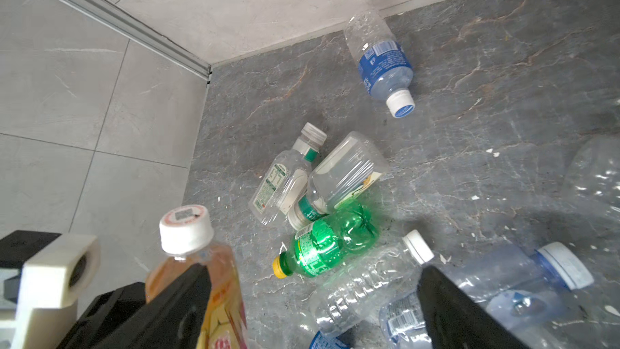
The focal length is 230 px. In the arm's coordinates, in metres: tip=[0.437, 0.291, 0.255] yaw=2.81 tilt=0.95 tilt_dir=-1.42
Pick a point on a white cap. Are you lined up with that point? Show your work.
White cap: pixel (419, 250)
Spot straight below the gripper: (411, 246)
Offset right in the image ~ 0.008 m
Offset up in the image ~ -0.002 m
Image right, in the arm's axes = (cos(yaw), sin(yaw)) = (cos(2.81), sin(2.81)) = (-0.946, 0.326)
Image up, in the arm's axes = (-sin(yaw), cos(yaw)) = (-0.326, -0.946)
Move = offset right * image right + offset up * image up = 0.008 * (-0.946, 0.326) + (-0.002) * (-0.326, -0.946) = (-0.007, 0.005) m
New position = tip + move = (0.437, 0.291) + (-0.007, 0.005) = (0.430, 0.296) m
Distance to move = sqrt((-0.007)**2 + 0.005**2) = 0.009 m
Lined up (within 0.02 m)? 0.009 < 0.02, so yes
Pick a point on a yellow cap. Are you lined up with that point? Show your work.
Yellow cap: pixel (278, 273)
Spot straight below the gripper: (411, 246)
Offset right in the image ~ -0.186 m
Offset up in the image ~ -0.035 m
Image right, in the arm's axes = (cos(yaw), sin(yaw)) = (cos(2.81), sin(2.81)) = (-0.946, 0.326)
Image up, in the arm's axes = (-sin(yaw), cos(yaw)) = (-0.326, -0.946)
Move = offset right * image right + offset up * image up = -0.186 * (-0.946, 0.326) + (-0.035) * (-0.326, -0.946) = (0.187, -0.028) m
New position = tip + move = (0.437, 0.291) + (0.187, -0.028) = (0.624, 0.263) m
Distance to move = sqrt(0.187**2 + (-0.028)**2) = 0.189 m
Lined up (within 0.02 m)? 0.189 >= 0.02, so no
